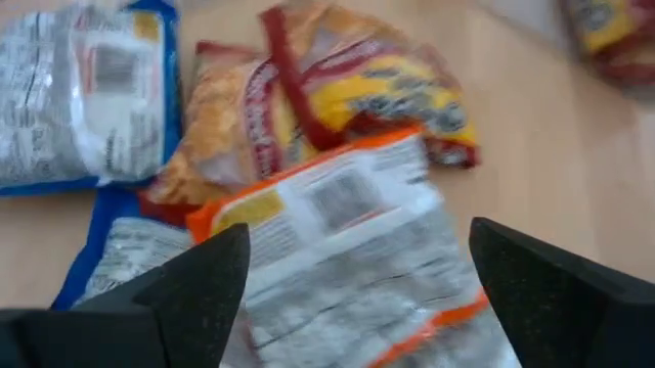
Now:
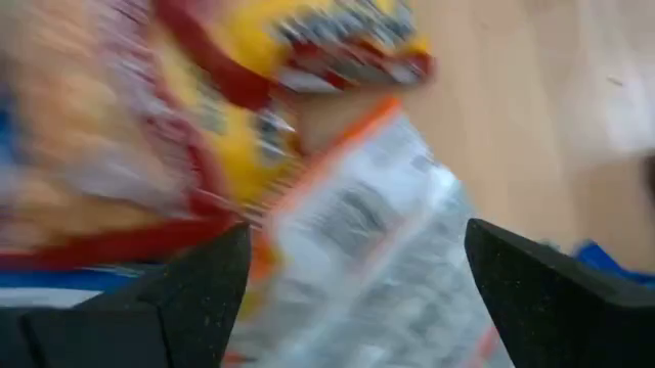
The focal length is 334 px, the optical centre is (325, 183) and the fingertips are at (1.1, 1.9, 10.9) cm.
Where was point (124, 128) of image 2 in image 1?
[239, 144]
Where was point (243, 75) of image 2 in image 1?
[320, 129]
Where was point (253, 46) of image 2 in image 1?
[334, 113]
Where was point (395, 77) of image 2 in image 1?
[443, 157]
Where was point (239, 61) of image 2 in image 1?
[323, 121]
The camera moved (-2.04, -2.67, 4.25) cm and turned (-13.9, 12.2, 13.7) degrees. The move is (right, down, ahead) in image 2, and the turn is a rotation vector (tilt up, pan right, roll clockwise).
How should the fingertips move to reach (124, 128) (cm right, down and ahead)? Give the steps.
In image 1: (239, 144)
Lens distortion: small
With the camera's turn undone = (239, 144) rotated by (13.9, -12.2, -13.7) degrees = (132, 85)
Disparity in y = 85 − 128 = -43 px
Pixels from centre = 85 − 183 = -98 px
Depth = (focal length × move down − pixels from centre × move ahead) / disparity = (334 × (-2.67) − (-98) × 4.25) / (-43) = (-891.78 − (-416.5)) / (-43) = -475.28 / (-43) = 11.1 cm
Right of the camera = (x − centre x) × depth / focal length = (124 − 325) × 11.1 / 334 = -6.7 cm
Down from the camera = (y − centre y) × depth / focal length = (128 − 183) × 11.1 / 334 = -1.8 cm
Offset = (right, down, depth) − fingertips = (-6.7, -1.8, 11.1) − (1.1, 1.9, 10.9) = (-7.8, -3.7, 0.2) cm
Between the fingers? no
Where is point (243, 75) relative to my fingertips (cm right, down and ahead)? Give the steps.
In image 1: (320, 129)
Lens distortion: small, but the shift is too small to rely on once the turn is undone
Depth by eye ≈ 13.5 cm
Right of the camera = (x − centre x) × depth / focal length = (243 − 325) × 13.5 / 334 = -3.3 cm
Down from the camera = (y − centre y) × depth / focal length = (75 − 183) × 13.5 / 334 = -4.4 cm
Offset = (right, down, depth) − fingertips = (-3.3, -4.4, 13.5) − (1.1, 1.9, 10.9) = (-4.4, -6.3, 2.6) cm
Between the fingers? no
